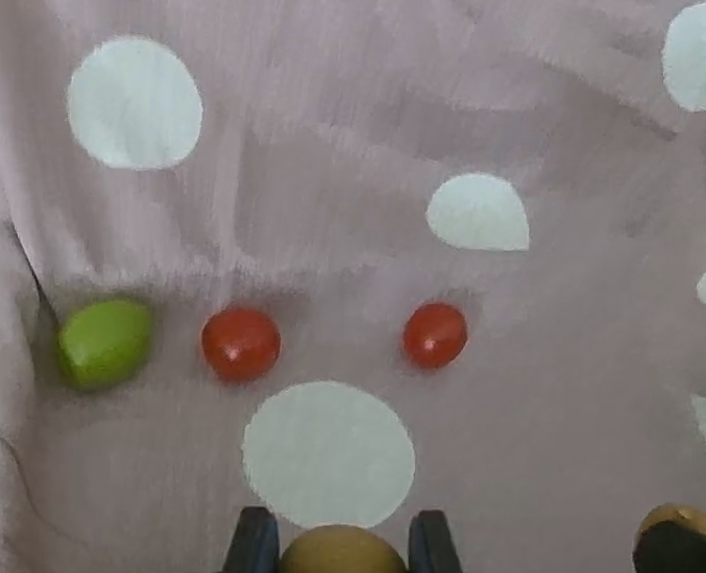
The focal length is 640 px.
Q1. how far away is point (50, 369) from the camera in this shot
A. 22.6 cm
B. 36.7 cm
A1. A

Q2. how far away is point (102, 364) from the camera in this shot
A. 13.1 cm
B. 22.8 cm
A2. B

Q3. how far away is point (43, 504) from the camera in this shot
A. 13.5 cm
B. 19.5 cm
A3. B

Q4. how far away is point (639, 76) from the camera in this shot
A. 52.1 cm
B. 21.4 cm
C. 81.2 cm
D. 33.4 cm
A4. D

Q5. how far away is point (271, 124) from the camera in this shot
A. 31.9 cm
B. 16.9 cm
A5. A

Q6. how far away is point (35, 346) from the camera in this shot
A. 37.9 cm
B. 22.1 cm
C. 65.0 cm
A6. B

